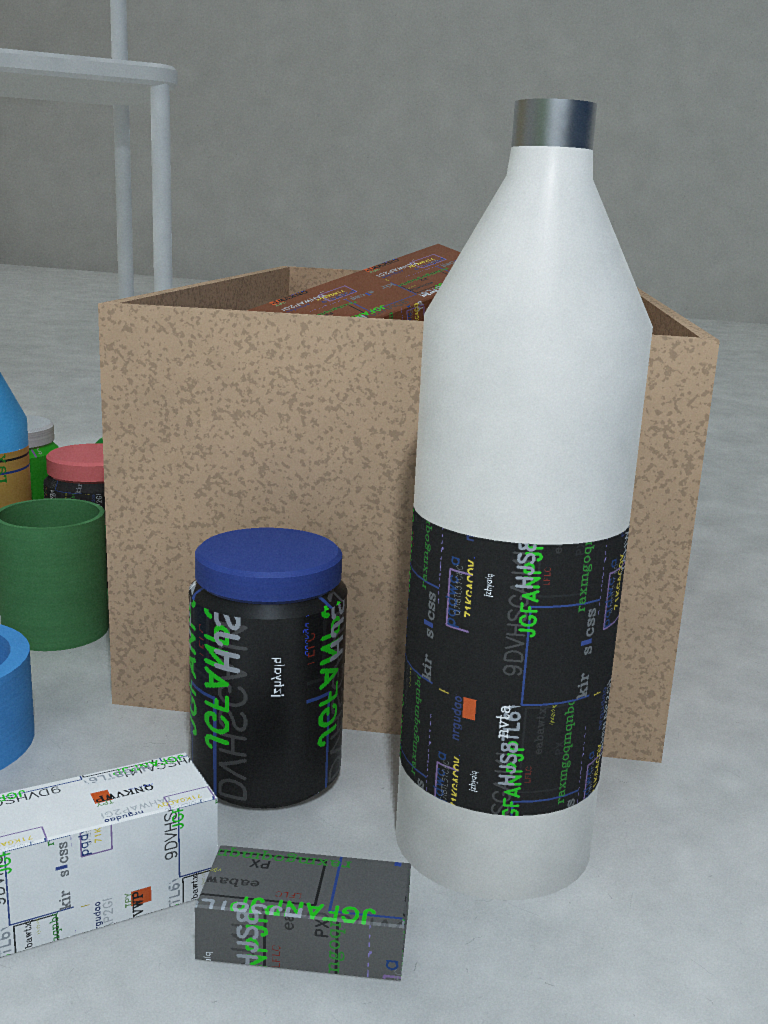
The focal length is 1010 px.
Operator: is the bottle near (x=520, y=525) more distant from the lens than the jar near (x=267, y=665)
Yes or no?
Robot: no
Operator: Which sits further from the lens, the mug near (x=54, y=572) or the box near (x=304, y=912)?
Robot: the mug
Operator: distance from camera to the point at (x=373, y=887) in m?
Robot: 0.385 meters
